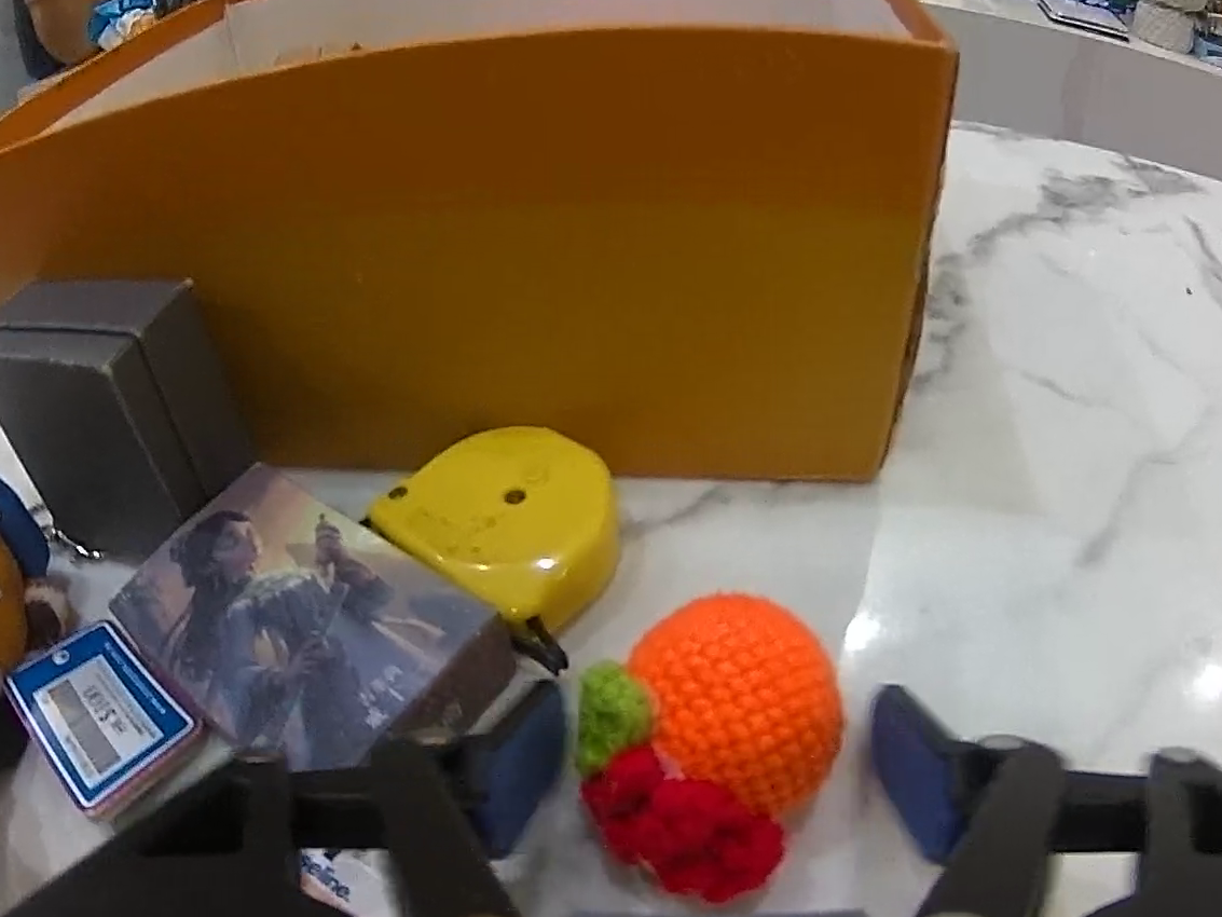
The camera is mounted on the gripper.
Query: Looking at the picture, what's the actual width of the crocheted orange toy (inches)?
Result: 1.6 inches
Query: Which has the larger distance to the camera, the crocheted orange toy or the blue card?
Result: the blue card
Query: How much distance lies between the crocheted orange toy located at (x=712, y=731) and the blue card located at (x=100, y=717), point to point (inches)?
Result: 6.1 inches
